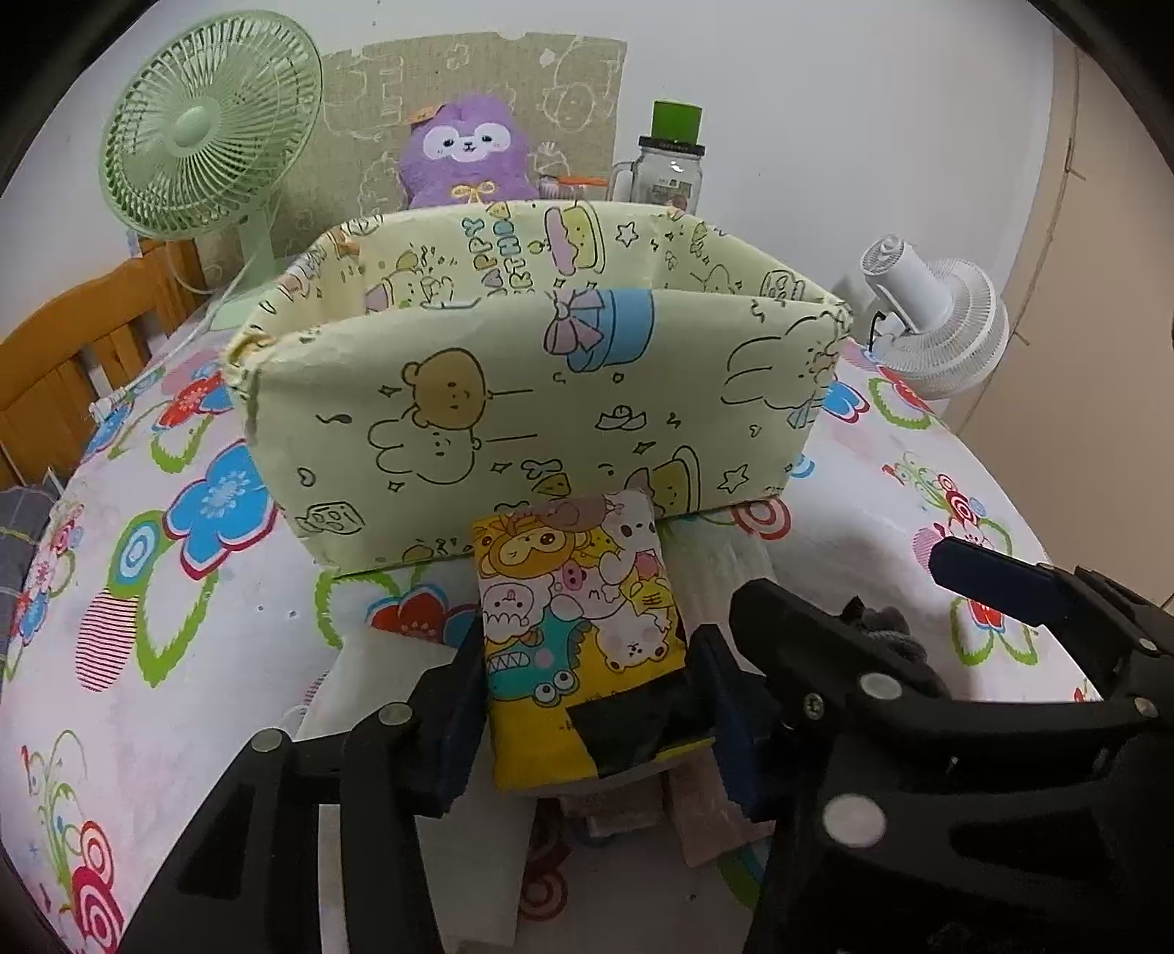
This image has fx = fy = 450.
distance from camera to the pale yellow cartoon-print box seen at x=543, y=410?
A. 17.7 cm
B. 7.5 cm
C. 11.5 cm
C

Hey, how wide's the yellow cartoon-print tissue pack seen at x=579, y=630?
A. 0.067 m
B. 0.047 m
B

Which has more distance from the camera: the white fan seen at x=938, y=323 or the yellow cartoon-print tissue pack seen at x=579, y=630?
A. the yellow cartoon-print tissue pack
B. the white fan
B

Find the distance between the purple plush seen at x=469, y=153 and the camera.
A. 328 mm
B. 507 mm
A

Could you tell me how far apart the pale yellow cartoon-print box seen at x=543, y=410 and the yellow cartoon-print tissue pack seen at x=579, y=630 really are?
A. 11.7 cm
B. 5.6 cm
B

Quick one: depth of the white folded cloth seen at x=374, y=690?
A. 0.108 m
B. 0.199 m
A

